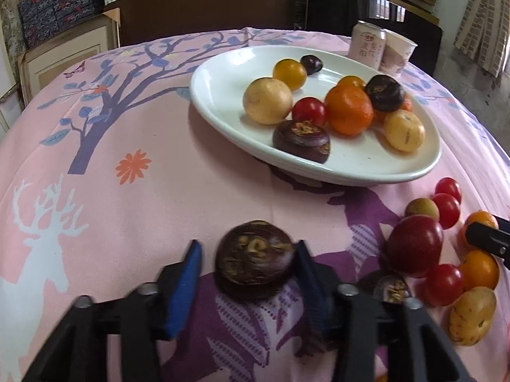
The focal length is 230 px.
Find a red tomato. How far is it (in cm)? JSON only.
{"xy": [309, 107], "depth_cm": 16.6}
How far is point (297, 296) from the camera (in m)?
0.112
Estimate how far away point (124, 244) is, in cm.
12.5
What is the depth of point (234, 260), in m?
0.103
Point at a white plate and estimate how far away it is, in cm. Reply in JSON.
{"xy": [362, 159], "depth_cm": 16.8}
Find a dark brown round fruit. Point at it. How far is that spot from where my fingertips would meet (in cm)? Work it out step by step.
Where the fingertips would meet: pixel (246, 249), depth ≈ 13.1 cm
Dark brown round fruit: pixel (253, 256), depth ≈ 10.2 cm
Ahead = object depth - fingertip depth = 10.2 - 13.1 = -2.9 cm
Right of the fingertips ≈ 0.3 cm
Down from the fingertips ≈ -0.4 cm
Straight-line distance = √(ahead² + right² + down²) = √((-2.9)² + 0.3² + (-0.4)²) = 2.9 cm
